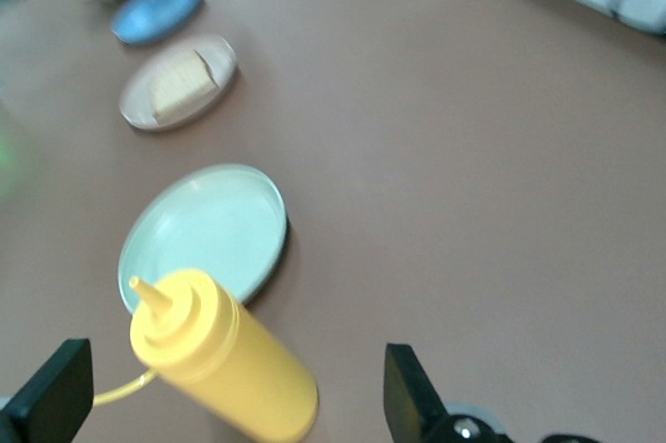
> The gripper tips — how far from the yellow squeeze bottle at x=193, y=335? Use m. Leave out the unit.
0.118
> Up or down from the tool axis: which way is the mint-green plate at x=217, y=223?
down
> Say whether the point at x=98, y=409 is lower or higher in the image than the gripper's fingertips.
lower
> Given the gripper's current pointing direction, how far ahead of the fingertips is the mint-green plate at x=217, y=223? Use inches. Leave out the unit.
15.4
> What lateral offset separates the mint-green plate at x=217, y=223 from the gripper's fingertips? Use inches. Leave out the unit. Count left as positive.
2.0
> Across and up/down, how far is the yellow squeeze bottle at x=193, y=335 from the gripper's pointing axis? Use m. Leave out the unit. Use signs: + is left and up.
0.033, -0.042
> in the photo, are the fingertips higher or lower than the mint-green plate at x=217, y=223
lower
